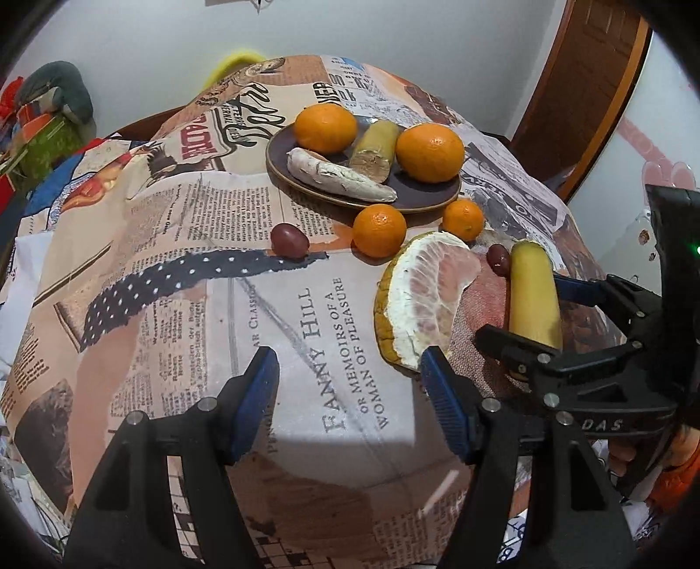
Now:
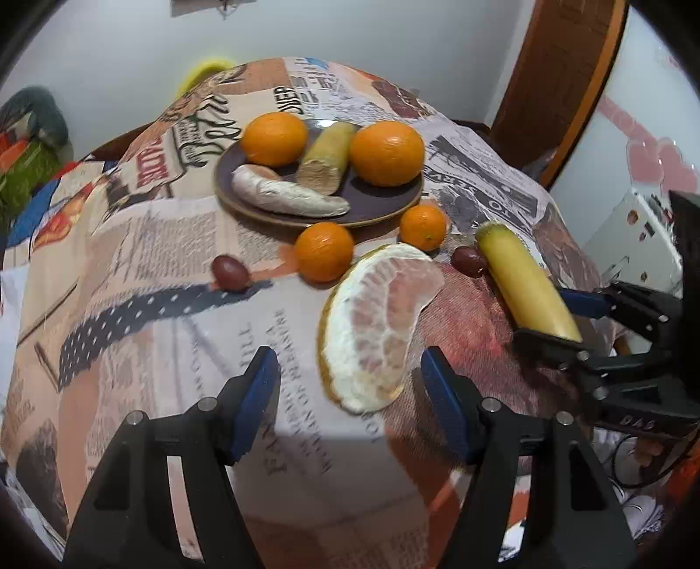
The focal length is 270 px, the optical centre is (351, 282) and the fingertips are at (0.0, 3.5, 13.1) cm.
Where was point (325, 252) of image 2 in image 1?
[383, 228]
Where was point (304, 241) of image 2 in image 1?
[364, 218]
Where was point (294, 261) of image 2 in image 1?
[347, 238]
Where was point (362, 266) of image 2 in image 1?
[416, 244]
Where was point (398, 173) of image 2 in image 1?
[441, 171]
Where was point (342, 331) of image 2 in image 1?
[402, 296]
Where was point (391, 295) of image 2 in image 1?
[441, 272]
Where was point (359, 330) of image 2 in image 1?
[417, 297]
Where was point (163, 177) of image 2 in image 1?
[211, 152]
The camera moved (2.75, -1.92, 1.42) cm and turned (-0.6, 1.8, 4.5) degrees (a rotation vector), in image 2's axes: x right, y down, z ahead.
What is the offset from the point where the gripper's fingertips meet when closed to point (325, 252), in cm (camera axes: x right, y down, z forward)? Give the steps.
Same point in image 1: (383, 228)
Lens distortion: small
With the camera's turn undone = (383, 228) rotated by (0.6, -1.8, -4.5) degrees = (370, 223)
Shift in x = 370 − 325 = 45 px
Pixels from centre = 370 − 351 = 19 px
Depth = (focal length × move right − pixels from centre × move ahead) / shift = (270 × 2.75 − 19 × 1.42) / 45 = (742.5 − 26.98) / 45 = 715.52 / 45 = 15.9 cm
Right of the camera = (x − centre x) × depth / focal length = (325 − 351) × 15.9 / 270 = -1.5 cm
Down from the camera = (y − centre y) × depth / focal length = (252 − 282) × 15.9 / 270 = -1.8 cm
From the fingertips = (right, down, depth) − fingertips = (-1.5, -1.8, 15.9) − (0.0, 3.5, 13.1) = (-1.5, -5.3, 2.8) cm
Would the fingertips close on that exact spot? no
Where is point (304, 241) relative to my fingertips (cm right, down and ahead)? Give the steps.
Same point in image 1: (364, 218)
Lens distortion: small
With the camera's turn undone = (364, 218) rotated by (0.6, -1.8, -4.5) degrees = (350, 215)
Shift in x = 350 − 304 = 46 px
Pixels from centre = 350 − 351 = -1 px
Depth = (focal length × move right − pixels from centre × move ahead) / shift = (270 × 2.75 − (-1) × 1.42) / 46 = (742.5 − (-1.42)) / 46 = 743.92 / 46 = 16.2 cm
Right of the camera = (x − centre x) × depth / focal length = (304 − 351) × 16.2 / 270 = -2.8 cm
Down from the camera = (y − centre y) × depth / focal length = (241 − 282) × 16.2 / 270 = -2.5 cm
From the fingertips = (right, down, depth) − fingertips = (-2.8, -2.5, 16.2) − (0.0, 3.5, 13.1) = (-2.8, -6.0, 3.1) cm
Would the fingertips close on that exact spot? no
